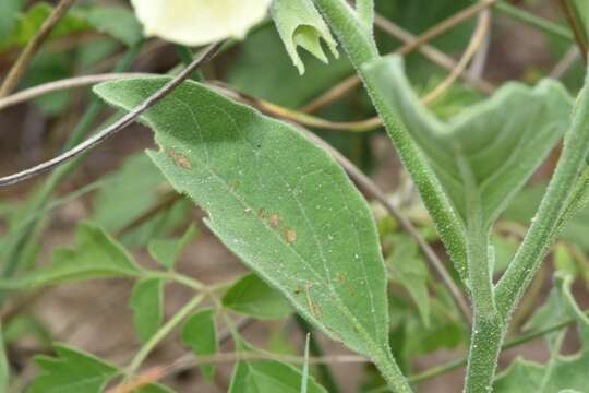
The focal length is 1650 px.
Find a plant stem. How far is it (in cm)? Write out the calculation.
Location: (163, 333)
Opposite edges: (127, 372), (201, 295)
Size in the image = √((201 − 127)² + (372 − 295)²) = 107 px
True size ≈ 2.2 cm
Depth = focal length × true size ÷ size in the image = 1650 × 2.2 ÷ 107 = 33.9 cm
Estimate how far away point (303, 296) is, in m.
0.285
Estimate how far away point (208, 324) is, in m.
0.329
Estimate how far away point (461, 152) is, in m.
0.236
